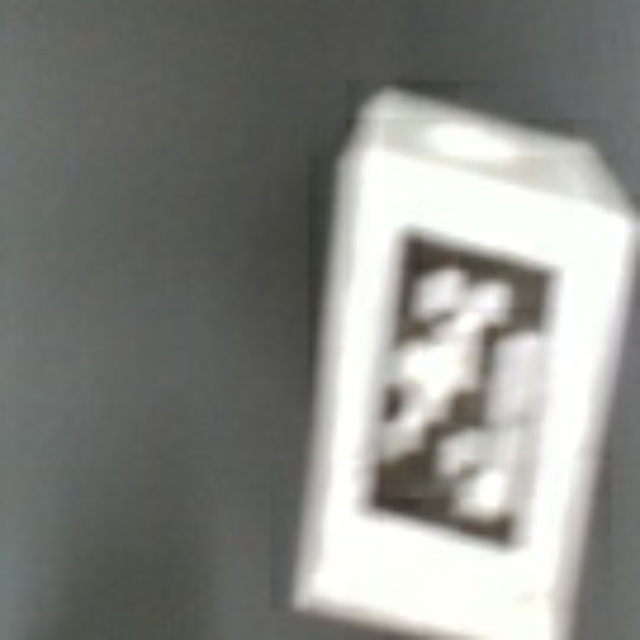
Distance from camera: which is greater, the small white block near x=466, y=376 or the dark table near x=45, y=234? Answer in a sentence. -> Of the small white block near x=466, y=376 and the dark table near x=45, y=234, the one with the larger depth is the dark table.
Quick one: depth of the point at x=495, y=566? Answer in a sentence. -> The distance between the lens and the point at x=495, y=566 is 0.088 m.
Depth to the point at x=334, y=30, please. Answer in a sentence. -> The range from the camera to the point at x=334, y=30 is 0.111 m.
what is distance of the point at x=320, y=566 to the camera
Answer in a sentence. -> The point at x=320, y=566 has a depth from the camera of 0.091 m.
